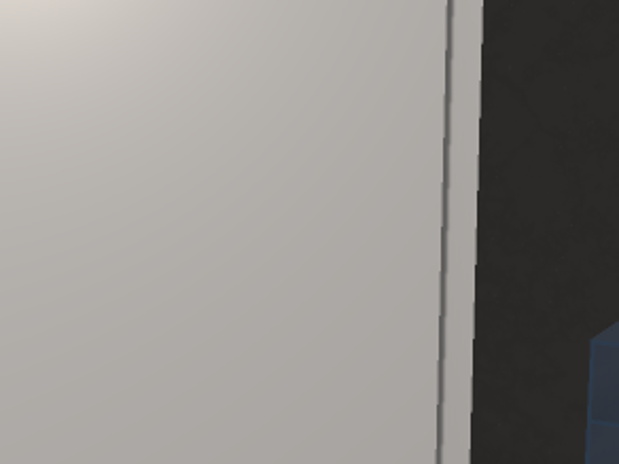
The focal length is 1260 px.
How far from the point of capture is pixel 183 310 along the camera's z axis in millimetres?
313

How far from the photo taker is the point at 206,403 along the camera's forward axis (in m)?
0.316

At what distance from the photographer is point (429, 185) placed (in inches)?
11.98

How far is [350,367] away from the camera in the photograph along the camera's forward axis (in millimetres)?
312
